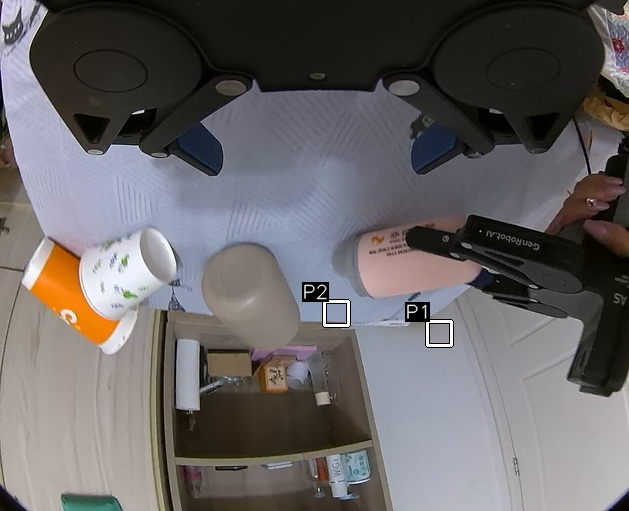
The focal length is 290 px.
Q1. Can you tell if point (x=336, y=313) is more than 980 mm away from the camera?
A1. No

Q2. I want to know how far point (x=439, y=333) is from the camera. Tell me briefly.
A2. I'd say 1311 mm.

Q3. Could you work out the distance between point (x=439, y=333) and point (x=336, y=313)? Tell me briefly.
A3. It's about 1121 mm.

